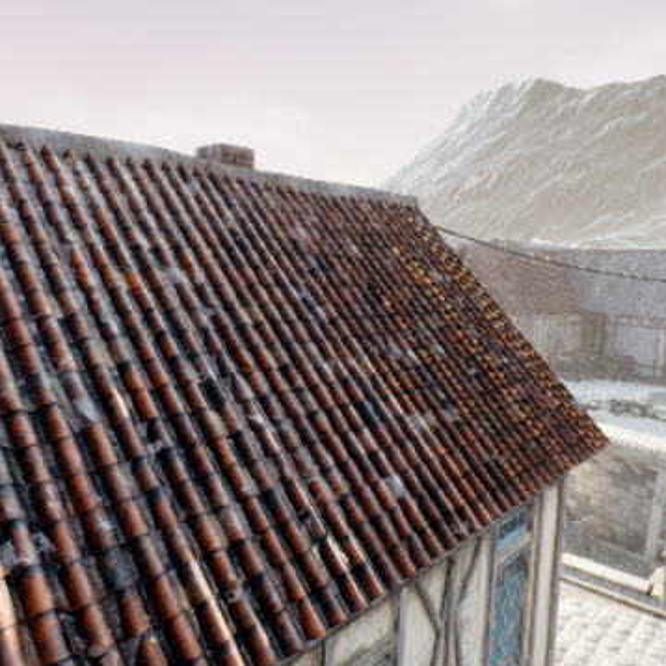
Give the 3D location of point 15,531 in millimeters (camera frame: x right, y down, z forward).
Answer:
(-1498, 933, 2807)

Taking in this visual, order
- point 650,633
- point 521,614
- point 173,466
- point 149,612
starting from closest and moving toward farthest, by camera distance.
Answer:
point 149,612 < point 173,466 < point 521,614 < point 650,633

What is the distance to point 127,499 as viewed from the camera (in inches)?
127

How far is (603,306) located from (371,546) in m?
27.9

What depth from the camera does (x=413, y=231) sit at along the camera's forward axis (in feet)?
27.0

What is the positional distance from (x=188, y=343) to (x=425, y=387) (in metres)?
2.42

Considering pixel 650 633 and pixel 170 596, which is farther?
pixel 650 633

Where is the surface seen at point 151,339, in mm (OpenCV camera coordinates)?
(-1270, 40, 4162)

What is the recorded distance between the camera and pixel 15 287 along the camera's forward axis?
3795 mm

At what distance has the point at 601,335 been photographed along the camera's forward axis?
1159 inches

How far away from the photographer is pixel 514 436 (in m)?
6.09

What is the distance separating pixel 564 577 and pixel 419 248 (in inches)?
238

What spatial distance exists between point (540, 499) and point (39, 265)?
199 inches

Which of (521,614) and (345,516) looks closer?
(345,516)

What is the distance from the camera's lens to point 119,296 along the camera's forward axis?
165 inches

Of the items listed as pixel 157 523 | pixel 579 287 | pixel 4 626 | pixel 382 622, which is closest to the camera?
pixel 4 626

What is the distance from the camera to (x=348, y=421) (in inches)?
188

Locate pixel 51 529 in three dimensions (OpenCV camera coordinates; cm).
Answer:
(-139, 96, 293)

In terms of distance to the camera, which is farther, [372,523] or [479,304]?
[479,304]

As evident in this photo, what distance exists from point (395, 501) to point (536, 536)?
2409 millimetres

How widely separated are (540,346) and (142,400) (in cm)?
2644

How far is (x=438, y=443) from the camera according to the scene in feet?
17.1

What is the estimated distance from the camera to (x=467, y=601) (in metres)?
5.07
